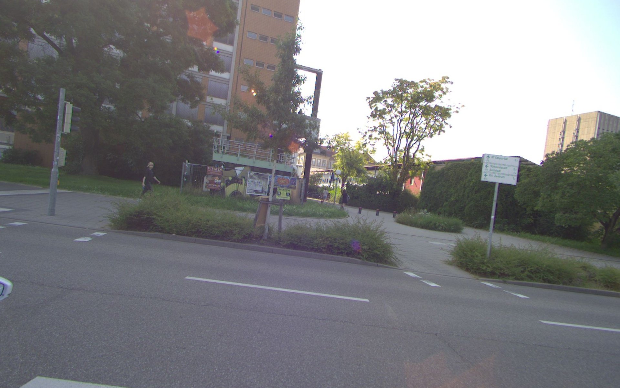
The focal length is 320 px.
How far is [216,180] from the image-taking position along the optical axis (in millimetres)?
17699

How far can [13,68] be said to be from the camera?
14.8 metres

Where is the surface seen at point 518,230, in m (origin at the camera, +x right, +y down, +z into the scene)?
(17.57, 2.23, 27.08)

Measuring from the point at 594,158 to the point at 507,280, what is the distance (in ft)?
55.5

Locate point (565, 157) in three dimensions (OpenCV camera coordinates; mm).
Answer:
(16115, -2736, 20231)

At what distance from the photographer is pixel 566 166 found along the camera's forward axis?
64.0ft

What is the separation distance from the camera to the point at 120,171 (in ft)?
89.5

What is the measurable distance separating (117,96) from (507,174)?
62.1ft

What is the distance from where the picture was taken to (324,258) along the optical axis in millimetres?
8260

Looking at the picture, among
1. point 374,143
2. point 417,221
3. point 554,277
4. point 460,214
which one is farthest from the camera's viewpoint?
point 374,143

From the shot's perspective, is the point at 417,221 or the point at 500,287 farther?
the point at 417,221

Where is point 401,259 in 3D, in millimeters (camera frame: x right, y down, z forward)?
(2731, 1673, 9688)

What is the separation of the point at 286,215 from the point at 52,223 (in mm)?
9583

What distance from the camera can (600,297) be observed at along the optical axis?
8.42 meters

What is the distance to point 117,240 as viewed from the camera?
7.41 m

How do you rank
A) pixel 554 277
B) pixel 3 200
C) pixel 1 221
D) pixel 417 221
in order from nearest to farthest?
1. pixel 1 221
2. pixel 554 277
3. pixel 3 200
4. pixel 417 221

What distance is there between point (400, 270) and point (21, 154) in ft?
109

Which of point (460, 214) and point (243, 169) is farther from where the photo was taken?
point (460, 214)

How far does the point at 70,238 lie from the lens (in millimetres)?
6936

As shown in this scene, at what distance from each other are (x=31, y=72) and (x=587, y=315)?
21.4 metres

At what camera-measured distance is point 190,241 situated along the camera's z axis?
8.17 metres

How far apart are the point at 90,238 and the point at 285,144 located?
17.2ft

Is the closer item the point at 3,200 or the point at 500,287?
the point at 500,287
